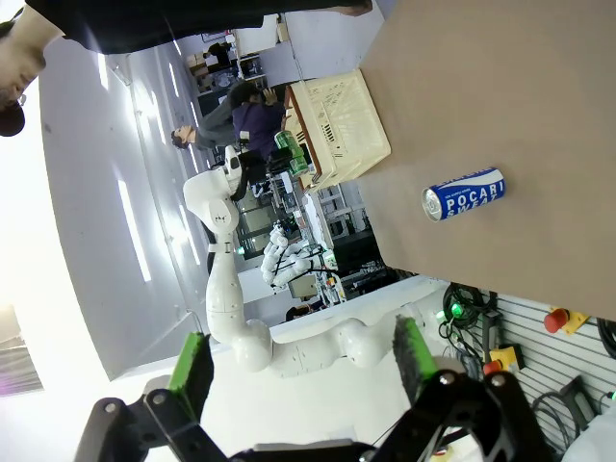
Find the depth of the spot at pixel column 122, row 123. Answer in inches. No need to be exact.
133 inches
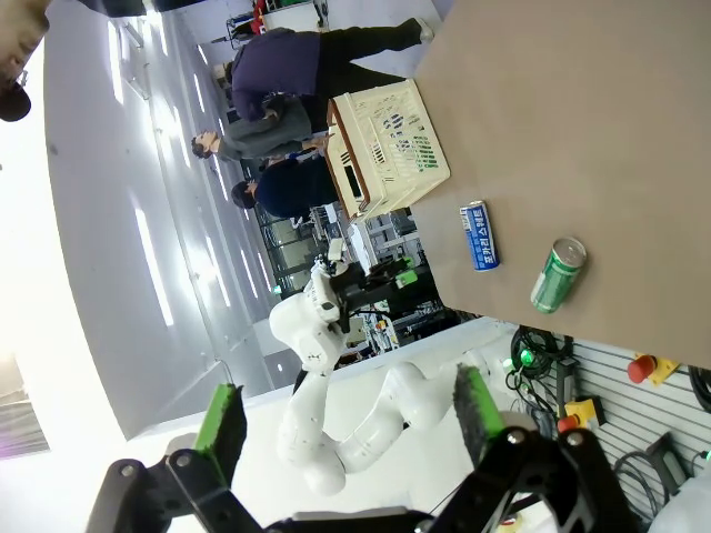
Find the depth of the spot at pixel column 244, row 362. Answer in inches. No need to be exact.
191 inches
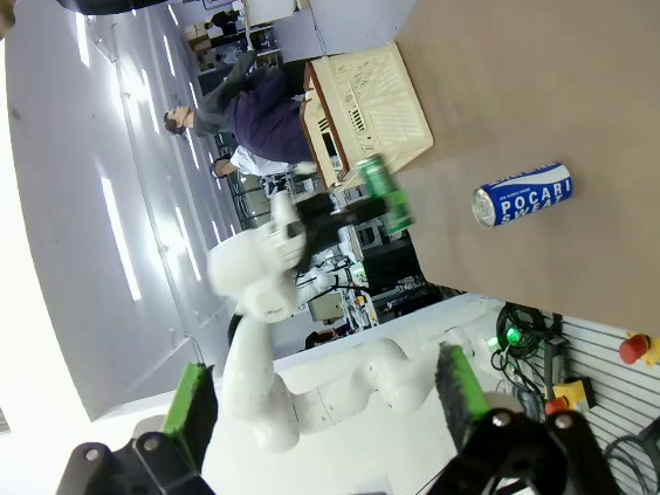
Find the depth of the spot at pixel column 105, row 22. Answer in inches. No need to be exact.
146 inches
